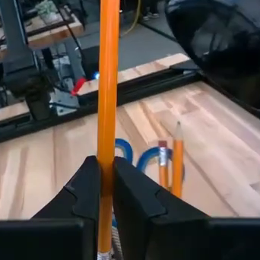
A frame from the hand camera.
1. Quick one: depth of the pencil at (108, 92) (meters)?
0.096
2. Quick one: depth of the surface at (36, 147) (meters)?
0.479
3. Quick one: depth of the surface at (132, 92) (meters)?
0.570
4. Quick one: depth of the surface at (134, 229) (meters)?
0.075
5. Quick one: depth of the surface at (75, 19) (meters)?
1.511
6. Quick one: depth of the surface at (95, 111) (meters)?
0.549
